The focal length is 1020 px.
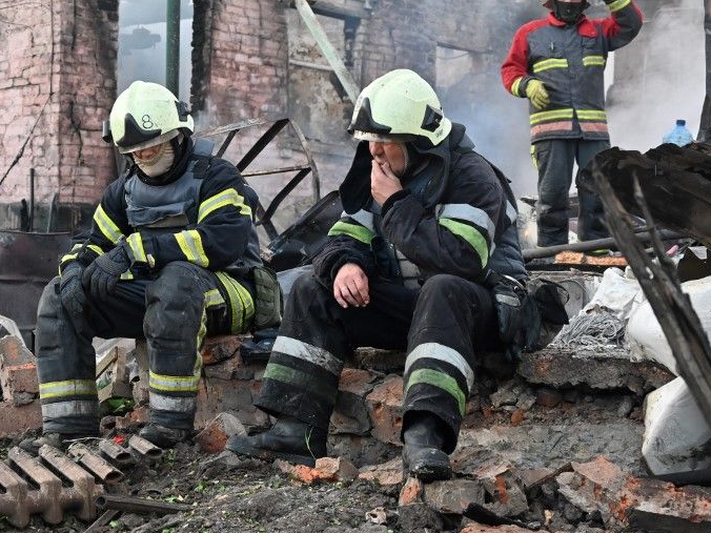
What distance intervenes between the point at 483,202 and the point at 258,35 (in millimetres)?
9792

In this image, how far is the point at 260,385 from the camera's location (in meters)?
4.97

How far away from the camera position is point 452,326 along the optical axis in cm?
361

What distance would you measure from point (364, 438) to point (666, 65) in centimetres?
1441

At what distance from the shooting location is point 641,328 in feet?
12.3

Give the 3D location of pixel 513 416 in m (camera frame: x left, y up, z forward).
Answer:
(-0.64, -0.61, 4.24)

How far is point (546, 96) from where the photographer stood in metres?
6.84

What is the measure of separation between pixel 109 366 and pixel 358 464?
234 centimetres

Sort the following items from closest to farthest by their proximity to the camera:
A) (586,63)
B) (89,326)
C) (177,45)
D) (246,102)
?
(89,326) < (586,63) < (177,45) < (246,102)

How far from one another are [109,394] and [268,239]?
411 centimetres

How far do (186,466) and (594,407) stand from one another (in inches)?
65.0

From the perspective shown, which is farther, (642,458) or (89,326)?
(89,326)

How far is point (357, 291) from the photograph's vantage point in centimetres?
388

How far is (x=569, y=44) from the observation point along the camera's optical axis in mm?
6940

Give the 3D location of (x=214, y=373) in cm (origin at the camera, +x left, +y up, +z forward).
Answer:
(70, -53, 507)

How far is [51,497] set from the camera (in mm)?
3567

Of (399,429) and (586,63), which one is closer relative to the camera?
(399,429)

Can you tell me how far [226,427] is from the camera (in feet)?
14.4

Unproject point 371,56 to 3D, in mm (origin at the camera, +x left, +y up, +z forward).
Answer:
(-231, 2998, 14589)

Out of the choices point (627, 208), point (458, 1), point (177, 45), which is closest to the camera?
point (627, 208)

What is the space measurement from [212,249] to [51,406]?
1030mm

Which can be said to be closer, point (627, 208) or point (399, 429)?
point (627, 208)

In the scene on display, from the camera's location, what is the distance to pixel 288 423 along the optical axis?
400 cm
